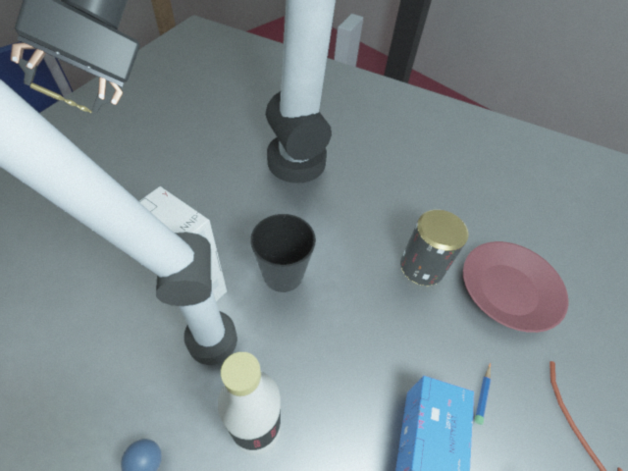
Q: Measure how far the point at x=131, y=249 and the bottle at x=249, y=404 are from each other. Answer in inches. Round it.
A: 6 in.
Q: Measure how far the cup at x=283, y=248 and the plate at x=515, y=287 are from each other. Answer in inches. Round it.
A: 15 in.
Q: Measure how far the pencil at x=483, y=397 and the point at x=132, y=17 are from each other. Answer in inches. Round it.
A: 103 in.
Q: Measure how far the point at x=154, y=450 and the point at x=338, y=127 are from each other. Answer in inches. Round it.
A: 27 in.
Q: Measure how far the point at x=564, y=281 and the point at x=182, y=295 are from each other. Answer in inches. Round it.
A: 24 in.
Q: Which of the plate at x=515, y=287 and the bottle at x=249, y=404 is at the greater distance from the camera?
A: The plate.
